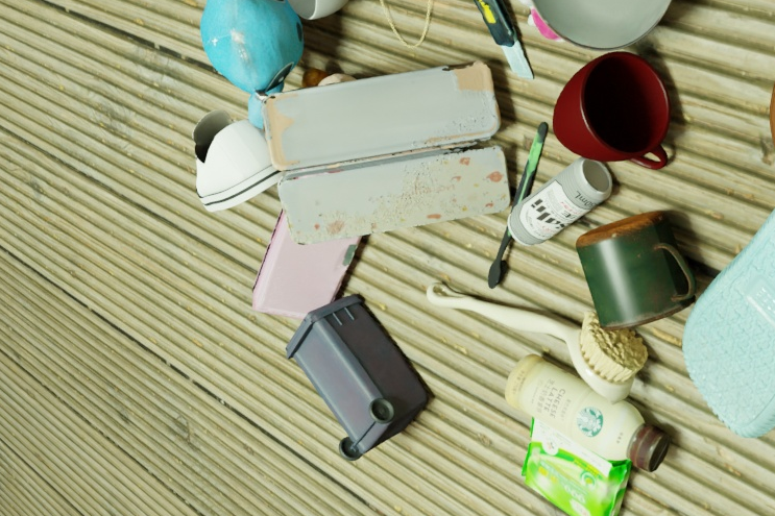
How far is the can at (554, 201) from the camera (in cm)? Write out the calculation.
Edges: (511, 236), (608, 168)
Actual size across the line of sight ≈ 10.8 cm
Size in the image = sqrt((608 - 511)^2 + (236 - 168)^2) = 118 px
Focal length ≈ 960 px
Depth = focal length * actual size / size in the image = 960 * 10.8 / 118 = 87.9 cm
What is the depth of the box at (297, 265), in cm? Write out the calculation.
Edges: (286, 211), (252, 307)
Actual size across the line of sight ≈ 11.8 cm
Size in the image = sqrt((286 - 252)^2 + (307 - 211)^2) = 102 px
Depth = focal length * actual size / size in the image = 960 * 11.8 / 102 = 111.1 cm
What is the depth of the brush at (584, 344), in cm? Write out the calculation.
Edges: (430, 284), (629, 391)
Actual size across the line of sight ≈ 22.1 cm
Size in the image = sqrt((629 - 430)^2 + (391 - 284)^2) = 226 px
Depth = focal length * actual size / size in the image = 960 * 22.1 / 226 = 93.9 cm
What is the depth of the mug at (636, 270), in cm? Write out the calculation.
Edges: (621, 219), (654, 321)
Actual size across the line of sight ≈ 9.0 cm
Size in the image = sqrt((654 - 621)^2 + (321 - 219)^2) = 107 px
Depth = focal length * actual size / size in the image = 960 * 9.0 / 107 = 80.7 cm
